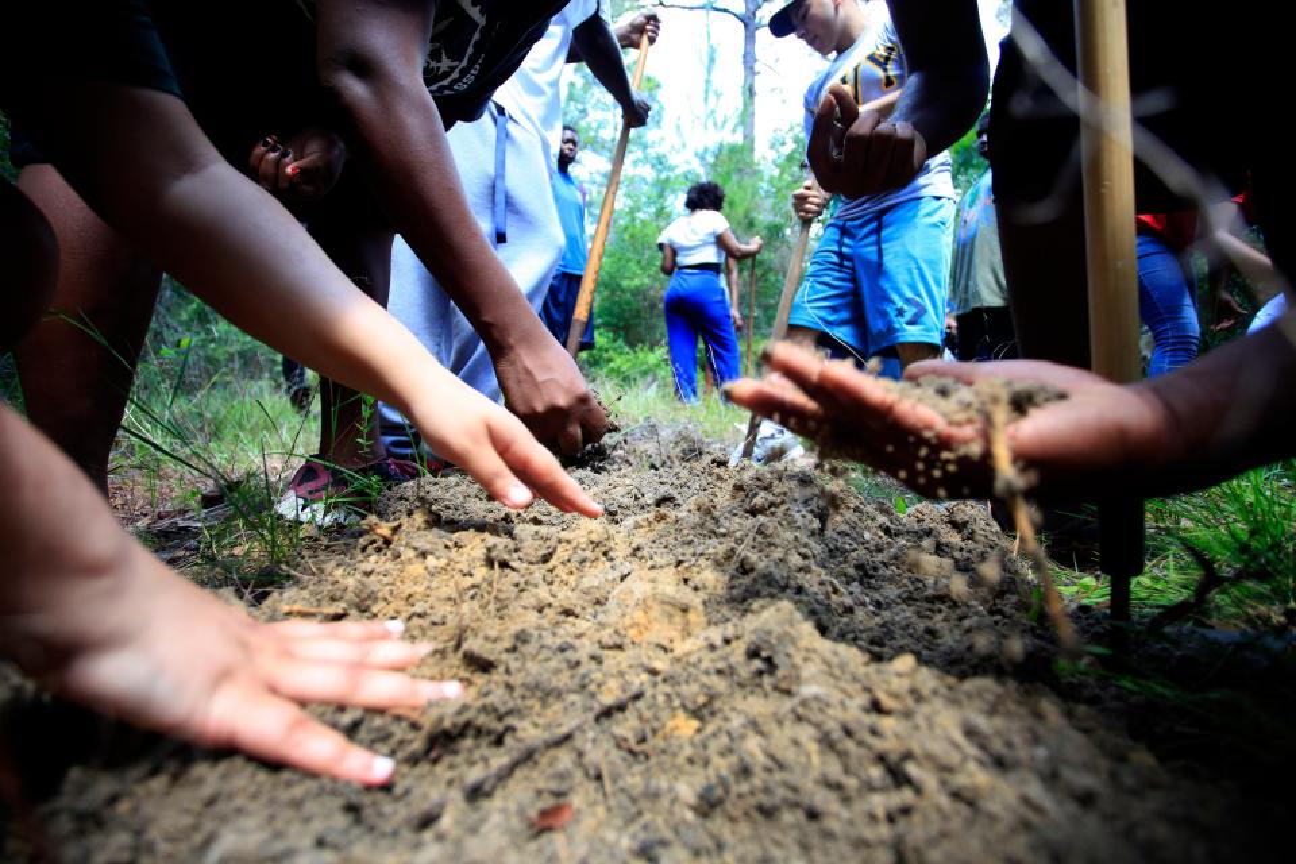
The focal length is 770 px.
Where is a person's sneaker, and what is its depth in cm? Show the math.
Location: (338, 490)
Edges: (274, 509), (417, 466)
Span in the image = √((417 - 274)² + (509 - 466)²) = 149 px
Real span ≈ 24.0 cm
Distance from the camera = focal length × real span / span in the image = 770 × 24.0 / 149 = 124.0 cm
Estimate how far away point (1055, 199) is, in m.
1.158
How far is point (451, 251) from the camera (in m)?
1.081
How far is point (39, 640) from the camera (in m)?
0.585
